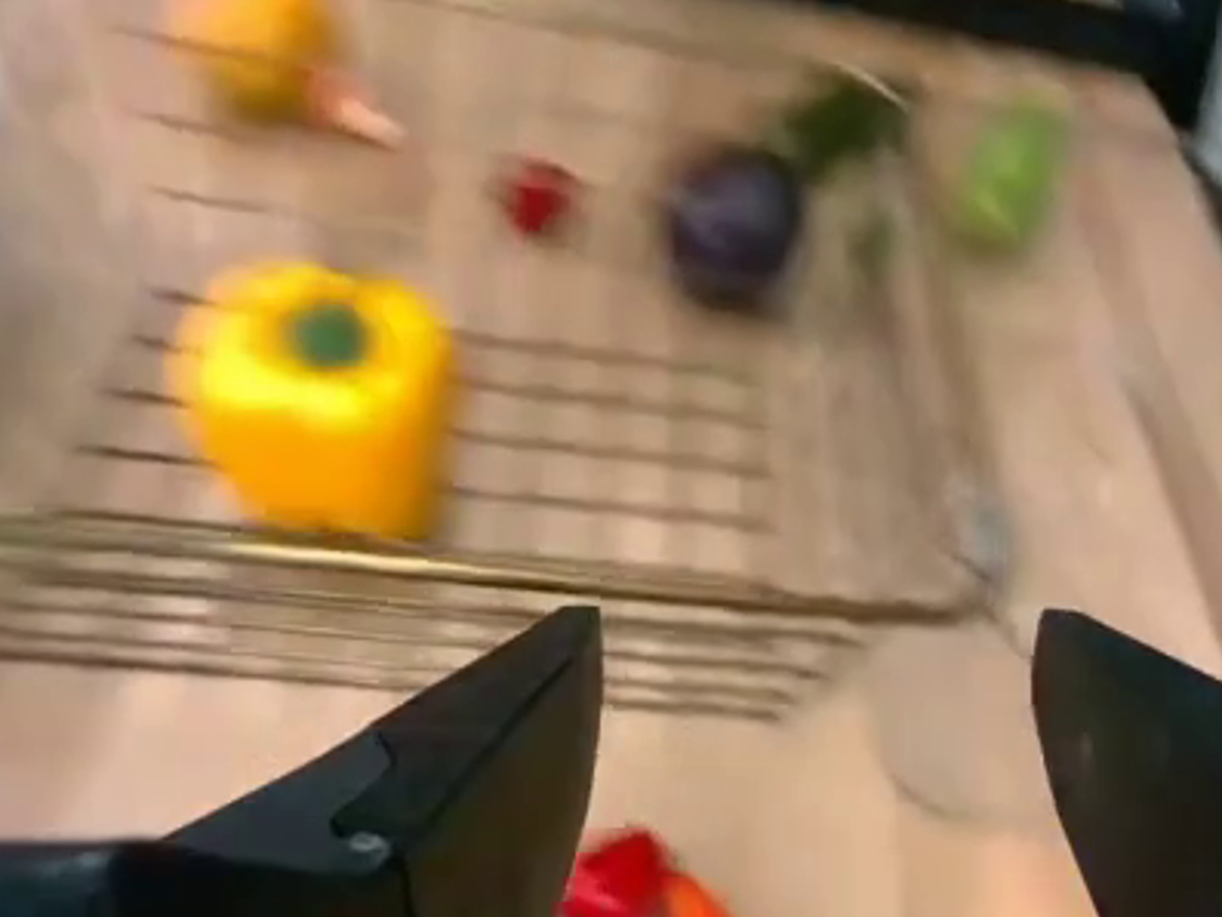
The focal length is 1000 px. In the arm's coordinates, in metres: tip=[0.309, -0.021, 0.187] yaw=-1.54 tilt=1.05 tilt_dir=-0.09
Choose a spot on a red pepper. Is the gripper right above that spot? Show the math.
Red pepper: pixel (617, 884)
Going straight down, the gripper lands: below the image
Offset right in the image ≈ -0.005 m
Offset up in the image ≈ 0.028 m
Image right, in the arm's axes = (cos(yaw), sin(yaw)) = (cos(-1.54), sin(-1.54)) = (0.031, -1.000)
Image up, in the arm's axes = (-sin(yaw), cos(yaw)) = (1.000, 0.031)
Move = offset right · image right + offset up · image up = -0.005 · (0.031, -1.000) + 0.028 · (1.000, 0.031) = (0.028, 0.006) m
New position = tip + move = (0.309, -0.021) + (0.028, 0.006) = (0.337, -0.015) m
Distance to move = √(0.028² + 0.006²) = 0.029 m
Lined up (within 0.02 m)? 0.029 ≥ 0.02, so no
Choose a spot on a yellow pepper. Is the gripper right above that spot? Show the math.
Yellow pepper: pixel (309, 364)
Going straight down, the gripper lands: below the image
Offset right in the image ≈ -0.107 m
Offset up in the image ≈ 0.146 m
Image right, in the arm's axes = (cos(yaw), sin(yaw)) = (cos(-1.54), sin(-1.54)) = (0.031, -1.000)
Image up, in the arm's axes = (-sin(yaw), cos(yaw)) = (1.000, 0.031)
Move = offset right · image right + offset up · image up = -0.107 · (0.031, -1.000) + 0.146 · (1.000, 0.031) = (0.143, 0.112) m
New position = tip + move = (0.309, -0.021) + (0.143, 0.112) = (0.452, 0.091) m
Distance to move = √(0.143² + 0.112²) = 0.182 m
Lined up (within 0.02 m)? 0.182 ≥ 0.02, so no
